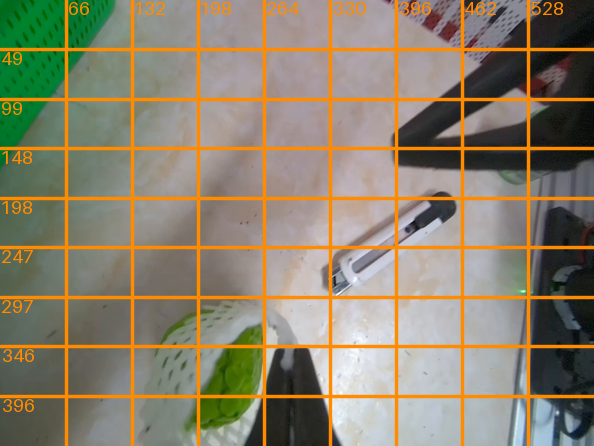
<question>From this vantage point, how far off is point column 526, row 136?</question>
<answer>The depth is 0.102 m.</answer>
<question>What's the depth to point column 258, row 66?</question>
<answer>I'd estimate 0.271 m.</answer>
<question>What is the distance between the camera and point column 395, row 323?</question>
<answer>Around 0.230 m.</answer>
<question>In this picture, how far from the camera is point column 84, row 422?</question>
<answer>About 0.162 m from the camera.</answer>
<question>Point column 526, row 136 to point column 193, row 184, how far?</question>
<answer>The distance is about 0.219 m.</answer>
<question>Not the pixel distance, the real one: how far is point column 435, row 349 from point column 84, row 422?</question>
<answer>That's roughly 0.275 m.</answer>
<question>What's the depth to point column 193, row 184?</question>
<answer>0.220 m, roughly.</answer>
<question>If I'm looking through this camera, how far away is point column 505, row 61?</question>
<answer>Its depth is about 0.081 m.</answer>
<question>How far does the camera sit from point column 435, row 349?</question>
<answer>Depth: 0.232 m.</answer>
